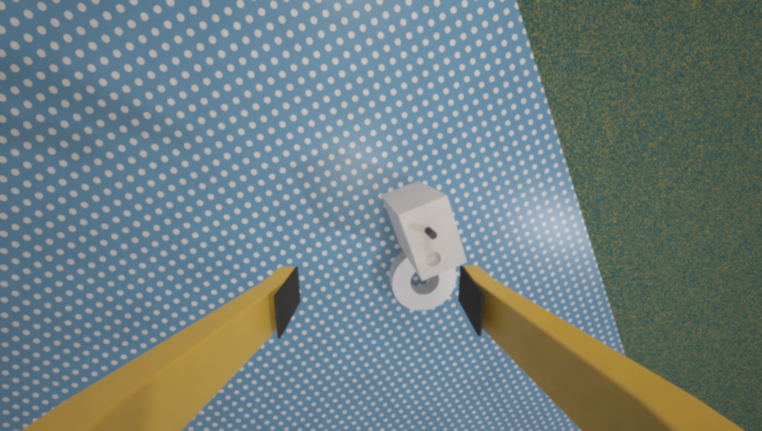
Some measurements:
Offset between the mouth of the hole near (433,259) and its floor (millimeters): 3
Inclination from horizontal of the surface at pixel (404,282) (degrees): 0
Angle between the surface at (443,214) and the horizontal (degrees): 0
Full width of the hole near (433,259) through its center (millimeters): 13
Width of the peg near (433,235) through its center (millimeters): 6
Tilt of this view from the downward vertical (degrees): 18
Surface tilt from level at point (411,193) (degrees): 90
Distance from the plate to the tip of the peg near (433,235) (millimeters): 12
